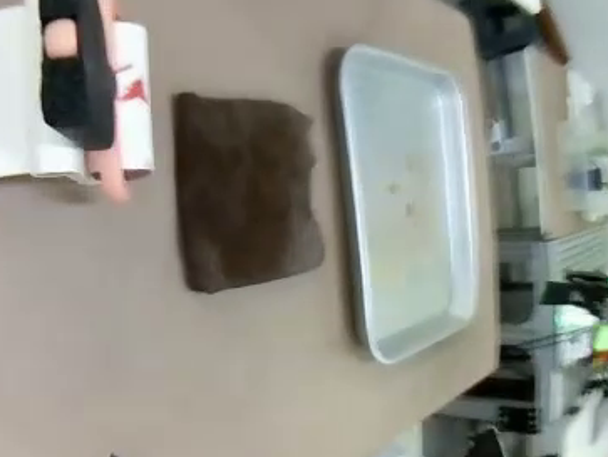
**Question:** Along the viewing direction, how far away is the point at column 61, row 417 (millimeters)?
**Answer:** 386 millimeters.

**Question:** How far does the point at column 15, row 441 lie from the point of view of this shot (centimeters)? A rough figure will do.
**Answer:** Estimated at 36 centimeters.

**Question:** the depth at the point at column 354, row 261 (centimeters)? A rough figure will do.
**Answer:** 65 centimeters, roughly.

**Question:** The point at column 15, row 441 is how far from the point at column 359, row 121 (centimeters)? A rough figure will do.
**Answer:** About 49 centimeters, straight-line.

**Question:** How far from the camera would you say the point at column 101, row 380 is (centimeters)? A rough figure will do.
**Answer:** Looks like 41 centimeters.

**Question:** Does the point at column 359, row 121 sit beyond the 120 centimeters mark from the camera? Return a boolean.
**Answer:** False

